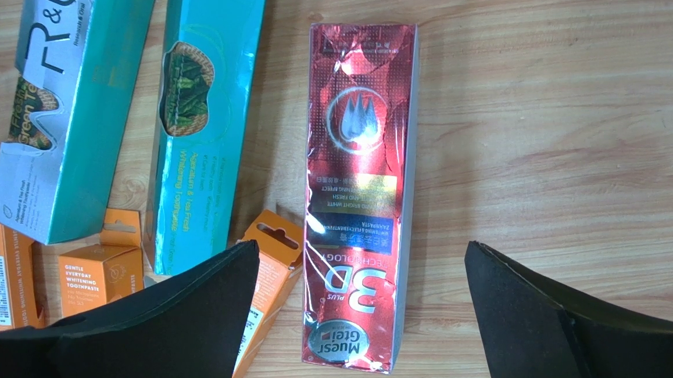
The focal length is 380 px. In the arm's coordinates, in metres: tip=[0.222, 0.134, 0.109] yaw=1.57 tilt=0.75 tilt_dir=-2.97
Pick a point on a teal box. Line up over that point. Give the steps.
Teal box: pixel (81, 36)
Going straight down, the gripper lands at: (378, 225)
Offset right in the image ≈ -0.171 m
Offset up in the image ≈ 0.107 m
Image right, in the arm's axes = (cos(yaw), sin(yaw)) = (cos(1.57), sin(1.57)) = (0.001, 1.000)
Image up, in the arm's axes = (-sin(yaw), cos(yaw)) = (-1.000, 0.001)
Move = offset right × image right + offset up × image up = -0.171 × (0.001, 1.000) + 0.107 × (-1.000, 0.001) = (-0.107, -0.171) m
Goal = tip + move = (0.222, 0.134) + (-0.107, -0.171) = (0.115, -0.037) m
Length of the move = √((-0.107)² + (-0.171)²) = 0.202 m
Lined up before the move (within 0.02 m)? 0.202 ≥ 0.02, so no
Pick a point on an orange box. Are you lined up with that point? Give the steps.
Orange box: pixel (101, 272)
Going straight down, the gripper lands at: (378, 225)
Offset right in the image ≈ -0.189 m
Offset up in the image ≈ -0.039 m
Image right, in the arm's axes = (cos(yaw), sin(yaw)) = (cos(1.57), sin(1.57)) = (0.001, 1.000)
Image up, in the arm's axes = (-sin(yaw), cos(yaw)) = (-1.000, 0.001)
Move = offset right × image right + offset up × image up = -0.189 × (0.001, 1.000) + (-0.039) × (-1.000, 0.001) = (0.039, -0.189) m
Goal = tip + move = (0.222, 0.134) + (0.039, -0.189) = (0.261, -0.055) m
Length of the move = √(0.039² + (-0.189)²) = 0.193 m
Lined up (within 0.02 m)? 0.193 ≥ 0.02, so no
